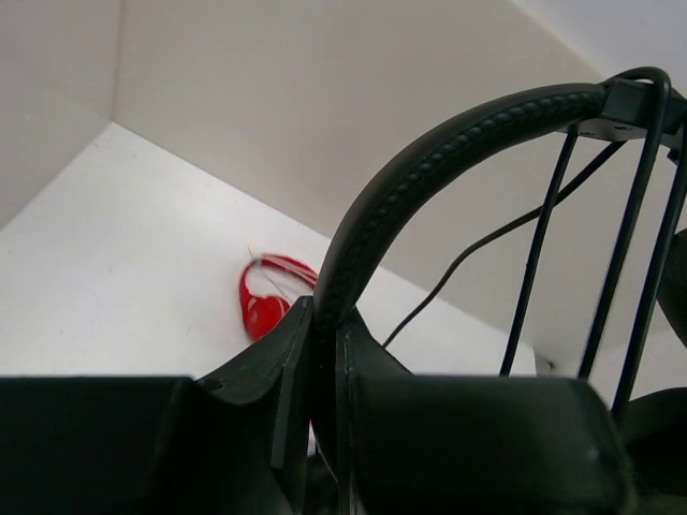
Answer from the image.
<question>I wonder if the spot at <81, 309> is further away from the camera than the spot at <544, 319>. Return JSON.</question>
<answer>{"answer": false}</answer>
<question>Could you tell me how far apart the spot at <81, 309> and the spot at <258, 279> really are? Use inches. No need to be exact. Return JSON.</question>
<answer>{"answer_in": 11}</answer>
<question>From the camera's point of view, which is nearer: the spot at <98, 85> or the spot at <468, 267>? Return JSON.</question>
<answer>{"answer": "spot at <98, 85>"}</answer>
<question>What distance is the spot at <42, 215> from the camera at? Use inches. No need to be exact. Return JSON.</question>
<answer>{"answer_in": 25}</answer>
